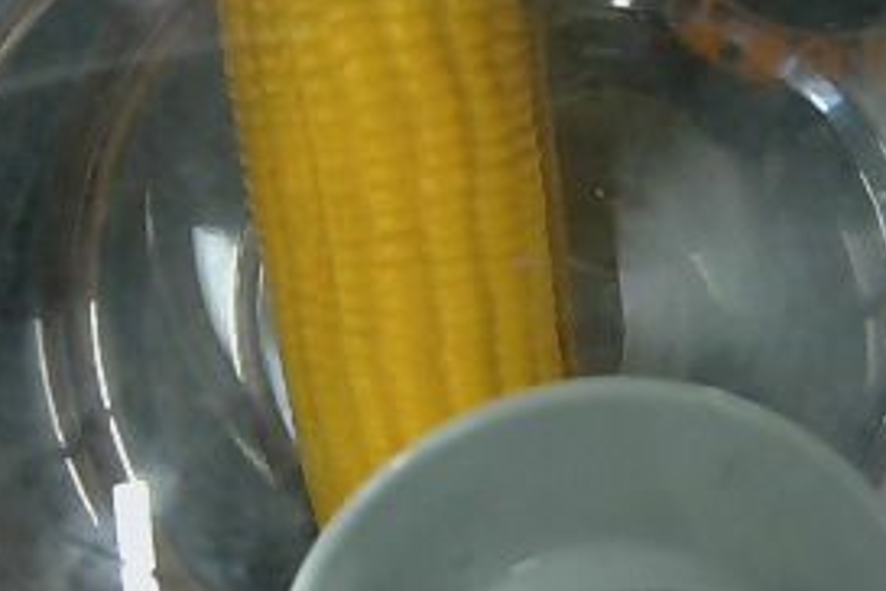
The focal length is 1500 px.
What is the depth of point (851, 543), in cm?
15.5
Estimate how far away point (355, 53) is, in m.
0.229
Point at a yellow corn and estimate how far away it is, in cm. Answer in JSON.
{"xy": [374, 24], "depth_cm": 22.7}
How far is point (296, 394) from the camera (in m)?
0.250
